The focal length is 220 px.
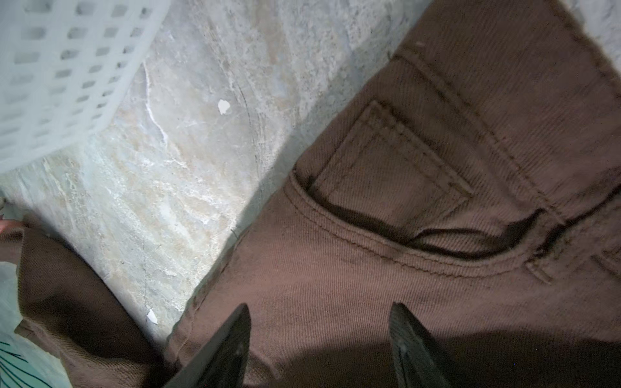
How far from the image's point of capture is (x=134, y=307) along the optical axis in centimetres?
24.7

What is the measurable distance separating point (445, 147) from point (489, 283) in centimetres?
6.8

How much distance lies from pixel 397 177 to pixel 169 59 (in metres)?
0.145

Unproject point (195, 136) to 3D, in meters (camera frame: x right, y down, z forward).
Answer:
(-0.080, -0.033, 0.142)

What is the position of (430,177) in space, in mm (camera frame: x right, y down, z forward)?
(49, -6, 96)

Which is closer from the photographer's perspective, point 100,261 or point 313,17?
point 313,17

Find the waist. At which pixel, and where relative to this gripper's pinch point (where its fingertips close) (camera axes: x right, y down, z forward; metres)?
(517,97), offset (0.073, -0.082, -0.015)

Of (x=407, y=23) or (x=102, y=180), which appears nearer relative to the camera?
(x=407, y=23)

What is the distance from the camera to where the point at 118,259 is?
0.223 meters

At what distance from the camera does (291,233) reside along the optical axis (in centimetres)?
11.7

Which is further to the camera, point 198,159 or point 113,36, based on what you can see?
point 198,159

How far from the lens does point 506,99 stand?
80 mm

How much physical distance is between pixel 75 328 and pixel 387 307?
318mm

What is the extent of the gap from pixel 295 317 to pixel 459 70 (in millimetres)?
161

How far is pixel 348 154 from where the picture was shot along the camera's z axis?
0.097 m

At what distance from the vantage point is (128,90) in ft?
0.479

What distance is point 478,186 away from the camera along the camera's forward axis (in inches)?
3.70

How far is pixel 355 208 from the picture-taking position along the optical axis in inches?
4.25
